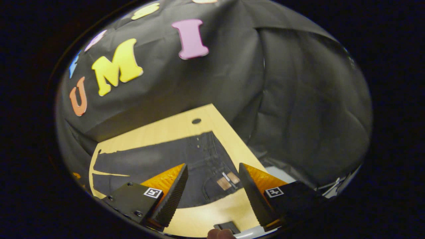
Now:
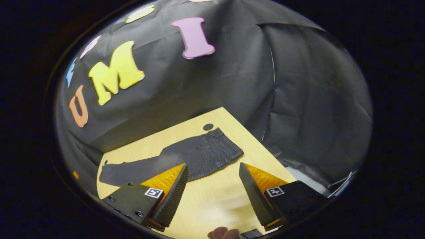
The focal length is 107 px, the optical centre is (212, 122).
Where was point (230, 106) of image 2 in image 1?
[219, 104]
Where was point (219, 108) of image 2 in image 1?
[208, 105]
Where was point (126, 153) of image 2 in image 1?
[119, 142]
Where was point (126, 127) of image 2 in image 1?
[122, 117]
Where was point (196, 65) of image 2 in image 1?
[190, 65]
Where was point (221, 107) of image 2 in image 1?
[211, 104]
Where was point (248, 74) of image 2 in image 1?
[238, 76]
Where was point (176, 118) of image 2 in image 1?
[168, 112]
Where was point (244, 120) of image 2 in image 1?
[231, 118]
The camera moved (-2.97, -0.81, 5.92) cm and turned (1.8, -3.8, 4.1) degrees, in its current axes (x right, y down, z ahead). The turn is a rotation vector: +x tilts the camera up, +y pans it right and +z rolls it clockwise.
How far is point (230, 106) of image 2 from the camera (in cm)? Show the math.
Same point in image 1: (219, 104)
Lens distortion: small
With the camera's turn undone = (219, 104) rotated by (-1.8, 3.8, -4.1) degrees = (225, 107)
Parallax in x = 225 - 230 = -5 px, too small to triangulate
Estimated depth ≈ 63.3 cm
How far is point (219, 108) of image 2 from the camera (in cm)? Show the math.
Same point in image 1: (208, 105)
Lens distortion: small
With the camera's turn undone = (208, 105) rotated by (-1.8, 3.8, -4.1) degrees = (214, 109)
Parallax in x = 214 - 219 = -5 px, too small to triangulate
Estimated depth ≈ 61.6 cm
